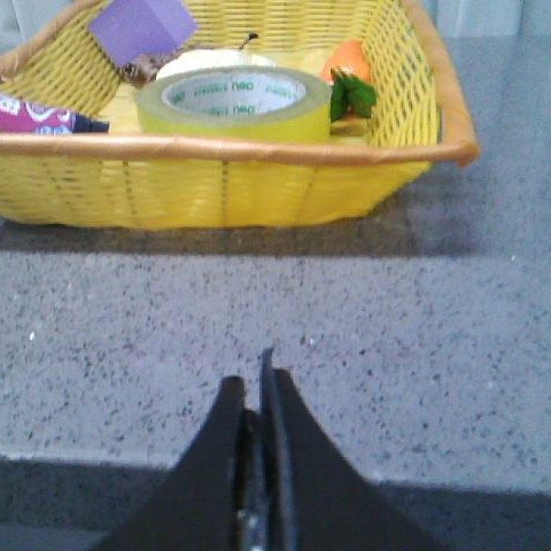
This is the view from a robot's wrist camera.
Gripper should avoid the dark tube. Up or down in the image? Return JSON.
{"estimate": "down"}
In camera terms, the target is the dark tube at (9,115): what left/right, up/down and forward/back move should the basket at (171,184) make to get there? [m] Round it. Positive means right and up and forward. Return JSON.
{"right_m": -0.08, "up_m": 0.04, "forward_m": 0.02}
